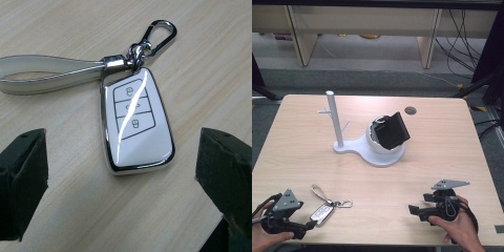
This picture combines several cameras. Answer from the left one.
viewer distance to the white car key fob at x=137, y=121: 133 millimetres
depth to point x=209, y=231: 130 millimetres
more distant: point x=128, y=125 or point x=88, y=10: point x=88, y=10
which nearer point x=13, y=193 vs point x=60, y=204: point x=13, y=193
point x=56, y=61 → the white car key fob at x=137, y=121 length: 68 millimetres
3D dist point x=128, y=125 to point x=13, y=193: 79 millimetres
